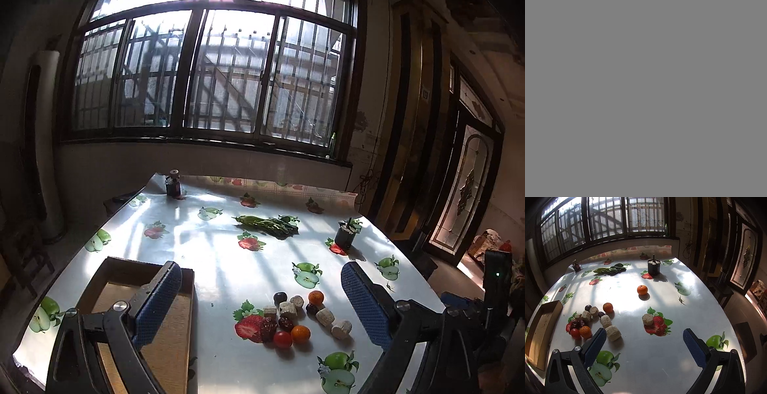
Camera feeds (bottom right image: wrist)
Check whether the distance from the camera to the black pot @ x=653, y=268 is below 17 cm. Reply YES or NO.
NO
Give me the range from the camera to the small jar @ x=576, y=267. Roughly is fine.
57 cm
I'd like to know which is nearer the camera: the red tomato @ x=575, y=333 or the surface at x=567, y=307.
The red tomato @ x=575, y=333
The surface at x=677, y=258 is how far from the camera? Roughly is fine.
129 cm
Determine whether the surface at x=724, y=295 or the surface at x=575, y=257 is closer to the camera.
The surface at x=724, y=295
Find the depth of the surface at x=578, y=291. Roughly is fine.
36 cm
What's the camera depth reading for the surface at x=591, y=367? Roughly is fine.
15 cm
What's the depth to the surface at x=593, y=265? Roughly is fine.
60 cm
